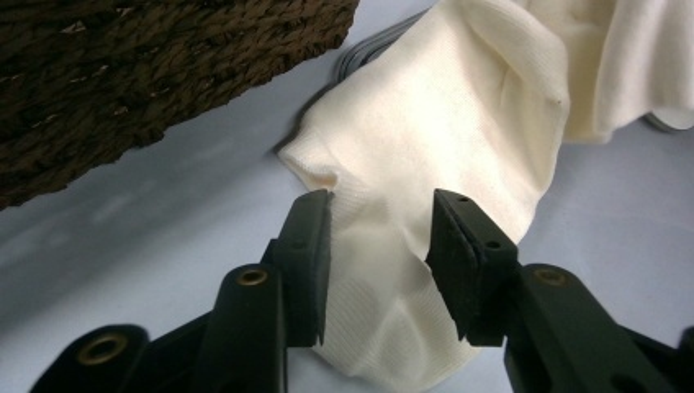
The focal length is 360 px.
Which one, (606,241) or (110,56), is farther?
(606,241)

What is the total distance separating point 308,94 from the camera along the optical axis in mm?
131

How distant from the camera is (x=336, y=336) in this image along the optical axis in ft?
0.30

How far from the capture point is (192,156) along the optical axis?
11.2 centimetres

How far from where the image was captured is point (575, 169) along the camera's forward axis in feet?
0.50

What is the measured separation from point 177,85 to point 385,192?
65mm

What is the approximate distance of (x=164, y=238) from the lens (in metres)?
0.10

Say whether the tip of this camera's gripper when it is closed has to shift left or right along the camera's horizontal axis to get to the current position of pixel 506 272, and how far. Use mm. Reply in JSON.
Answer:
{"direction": "right", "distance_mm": 20}

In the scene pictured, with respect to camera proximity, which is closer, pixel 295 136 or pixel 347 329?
pixel 347 329

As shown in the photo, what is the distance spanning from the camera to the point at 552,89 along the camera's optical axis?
0.341ft

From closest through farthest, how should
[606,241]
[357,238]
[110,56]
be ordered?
[110,56], [357,238], [606,241]

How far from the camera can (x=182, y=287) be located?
9.9 cm

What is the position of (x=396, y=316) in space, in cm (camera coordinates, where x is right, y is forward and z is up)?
(1.3, 9.4, -3.2)

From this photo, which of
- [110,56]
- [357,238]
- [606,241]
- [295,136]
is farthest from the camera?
[606,241]

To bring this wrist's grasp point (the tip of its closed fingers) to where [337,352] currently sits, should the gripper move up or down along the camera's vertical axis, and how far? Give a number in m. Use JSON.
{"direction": "down", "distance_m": 0.033}

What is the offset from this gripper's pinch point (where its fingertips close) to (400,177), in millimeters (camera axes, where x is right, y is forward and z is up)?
(6, -10, 13)

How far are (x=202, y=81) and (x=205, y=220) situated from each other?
41 mm

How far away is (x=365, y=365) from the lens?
0.09 meters

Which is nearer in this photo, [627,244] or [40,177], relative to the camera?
[40,177]

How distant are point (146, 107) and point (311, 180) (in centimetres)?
4.9

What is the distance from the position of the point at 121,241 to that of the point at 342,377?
72mm

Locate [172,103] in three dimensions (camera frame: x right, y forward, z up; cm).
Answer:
(-4.9, 9.9, 2.6)

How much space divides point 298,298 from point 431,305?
4.7 cm

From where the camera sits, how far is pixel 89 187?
101mm

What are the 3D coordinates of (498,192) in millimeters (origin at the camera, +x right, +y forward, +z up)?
(48, 112, 1)

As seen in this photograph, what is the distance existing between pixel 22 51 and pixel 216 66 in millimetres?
43

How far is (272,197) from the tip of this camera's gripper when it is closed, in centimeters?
3.5
